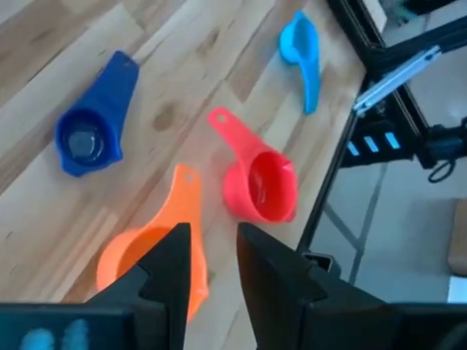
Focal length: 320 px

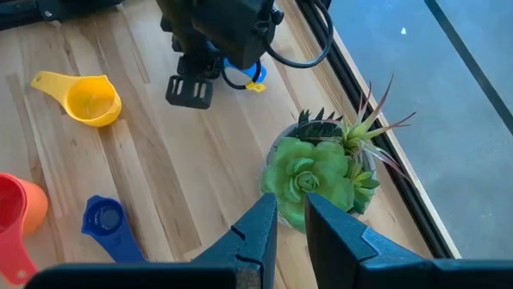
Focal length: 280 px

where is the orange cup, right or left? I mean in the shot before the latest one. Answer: Left.
